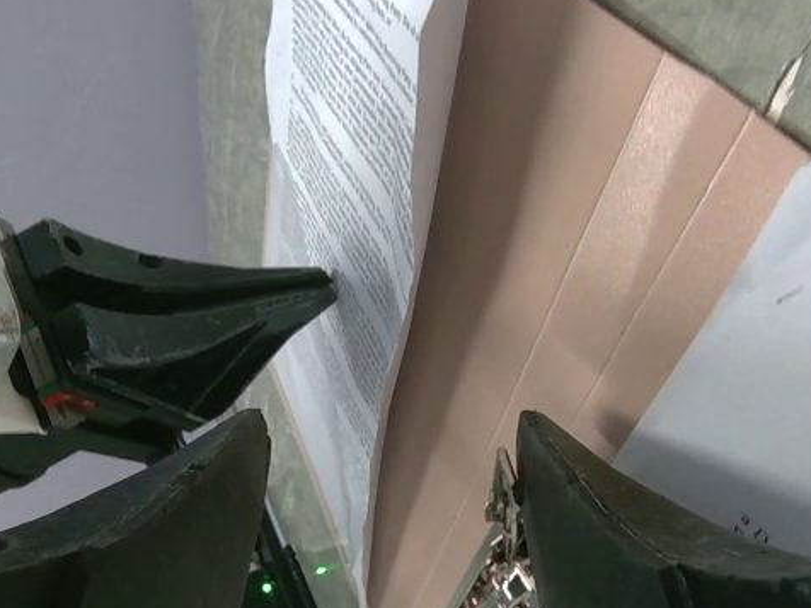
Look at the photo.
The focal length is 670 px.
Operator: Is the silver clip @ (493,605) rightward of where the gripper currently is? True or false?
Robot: True.
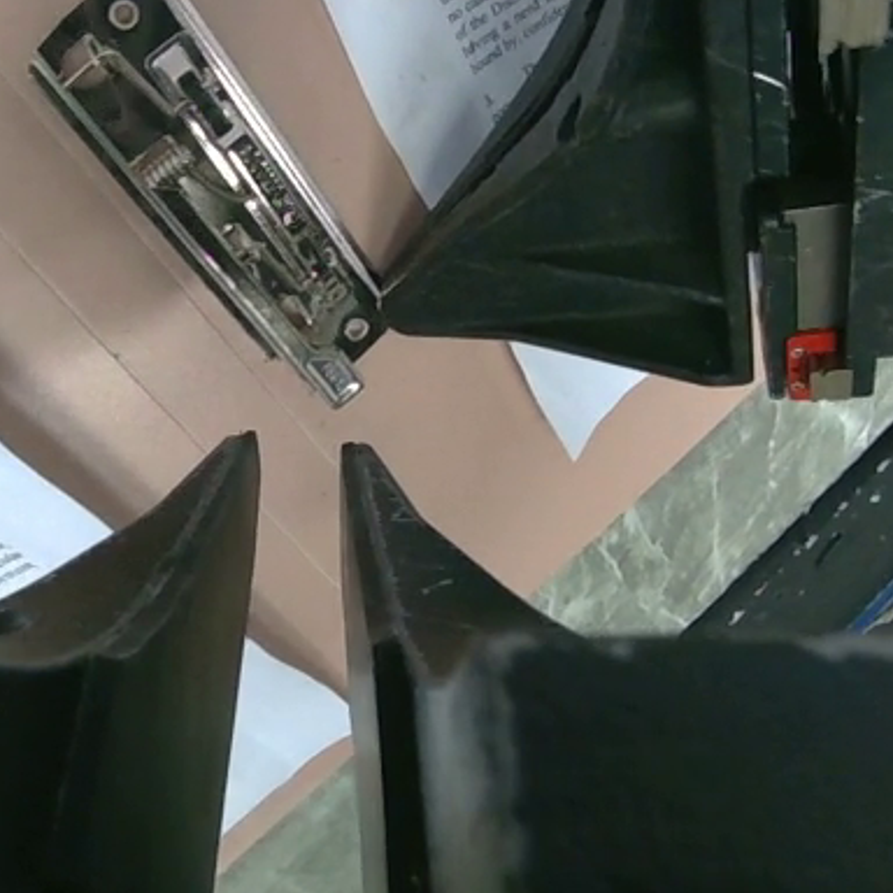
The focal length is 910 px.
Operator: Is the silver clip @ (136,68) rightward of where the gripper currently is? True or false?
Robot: False.
